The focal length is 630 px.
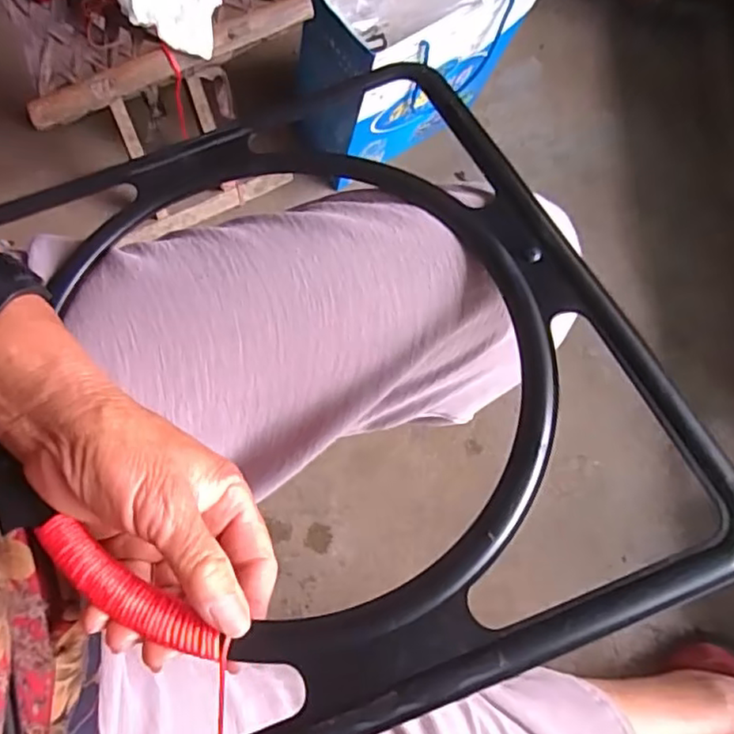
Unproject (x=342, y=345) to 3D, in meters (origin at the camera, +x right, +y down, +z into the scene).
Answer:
(-0.015, -0.012, 0.329)

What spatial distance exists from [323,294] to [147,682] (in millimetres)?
264

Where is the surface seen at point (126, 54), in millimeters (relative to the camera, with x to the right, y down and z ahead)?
(-225, -293, 544)

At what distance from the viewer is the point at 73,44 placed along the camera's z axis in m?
0.543

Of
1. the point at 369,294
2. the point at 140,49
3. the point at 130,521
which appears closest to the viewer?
the point at 130,521

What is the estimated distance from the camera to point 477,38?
71.7 centimetres

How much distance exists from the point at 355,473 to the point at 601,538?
310mm

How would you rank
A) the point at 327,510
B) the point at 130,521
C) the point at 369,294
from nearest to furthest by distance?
1. the point at 130,521
2. the point at 369,294
3. the point at 327,510

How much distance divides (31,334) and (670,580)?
0.932ft

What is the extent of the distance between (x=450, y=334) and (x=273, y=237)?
0.108m

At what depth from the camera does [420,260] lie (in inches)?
13.23

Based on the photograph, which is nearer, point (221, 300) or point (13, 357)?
point (13, 357)

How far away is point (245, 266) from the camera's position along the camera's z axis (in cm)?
32.4

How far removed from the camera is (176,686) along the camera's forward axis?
394 millimetres

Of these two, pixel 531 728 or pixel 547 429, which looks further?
pixel 531 728

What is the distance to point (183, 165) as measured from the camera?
1.202 feet

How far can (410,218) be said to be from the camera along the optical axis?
34.4 cm

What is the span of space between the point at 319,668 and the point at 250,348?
0.500 feet

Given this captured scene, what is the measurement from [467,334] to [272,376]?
105 mm

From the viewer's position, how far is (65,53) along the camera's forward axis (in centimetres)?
54.0

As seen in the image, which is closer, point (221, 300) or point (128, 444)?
point (128, 444)

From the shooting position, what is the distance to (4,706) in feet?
0.756

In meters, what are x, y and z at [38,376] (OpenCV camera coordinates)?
(-0.146, 0.004, 0.258)
